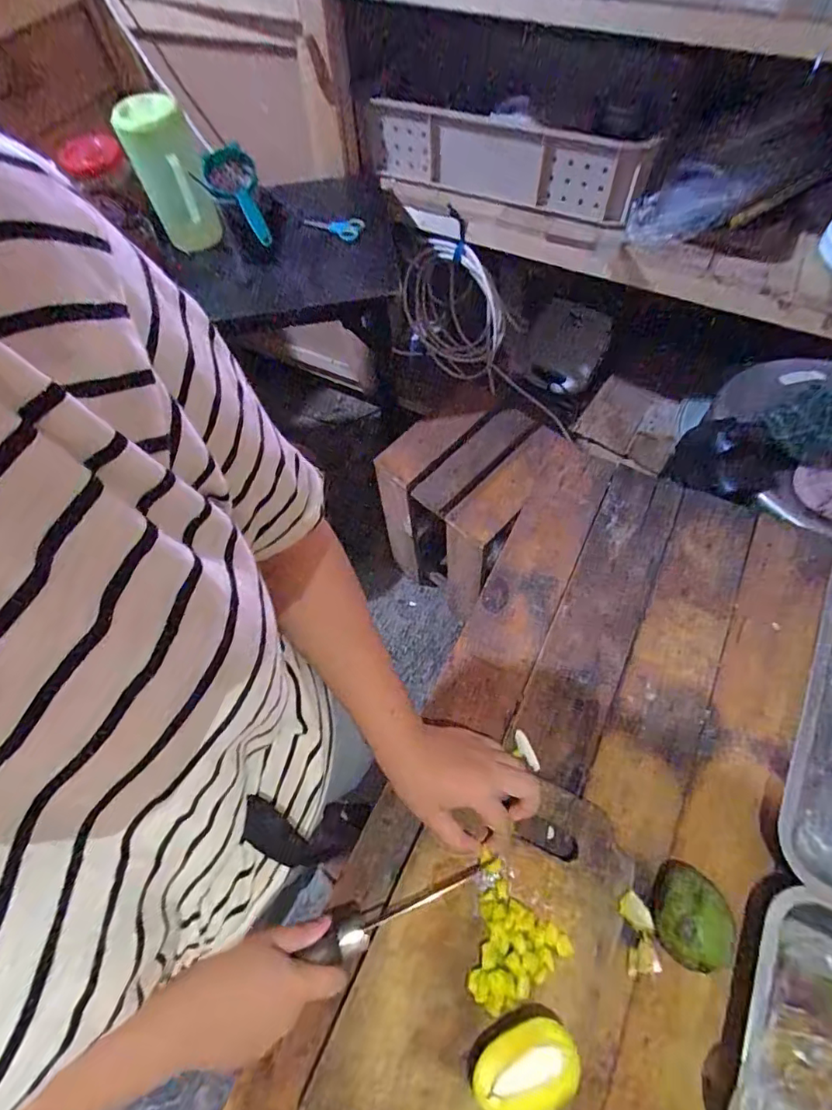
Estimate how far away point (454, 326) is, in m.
1.18
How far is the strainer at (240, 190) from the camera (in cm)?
80.2
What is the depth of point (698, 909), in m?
0.39
